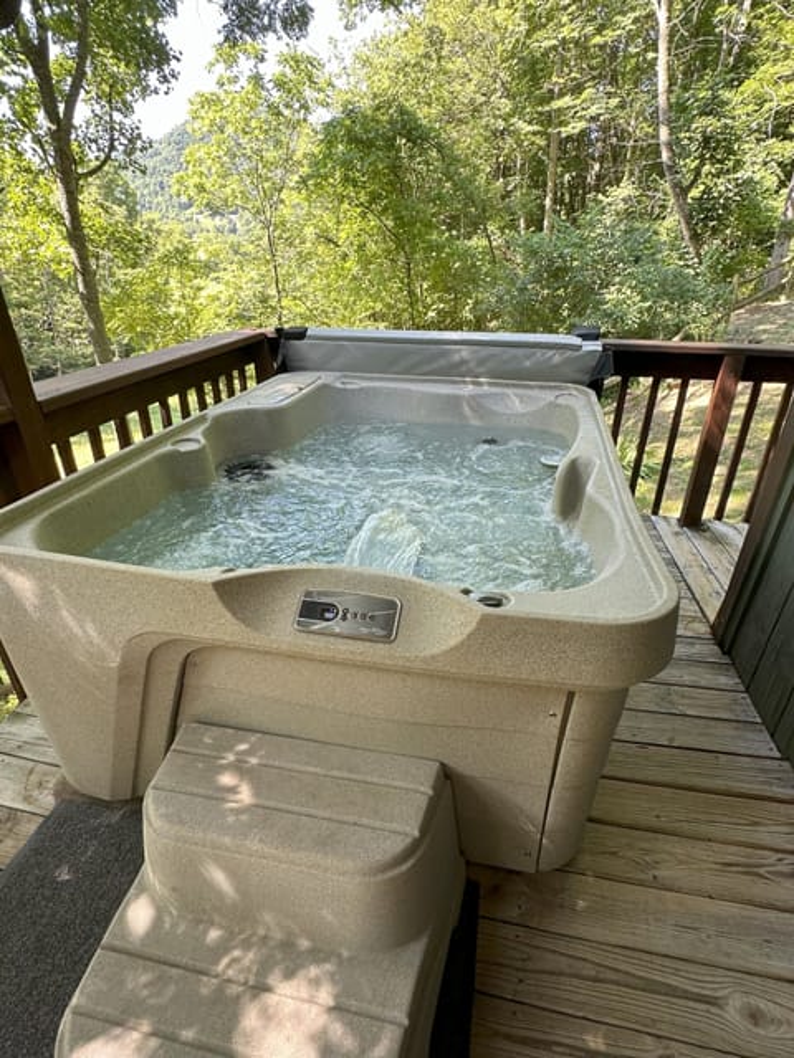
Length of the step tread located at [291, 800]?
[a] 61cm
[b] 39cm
a

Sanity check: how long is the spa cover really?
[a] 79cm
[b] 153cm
b

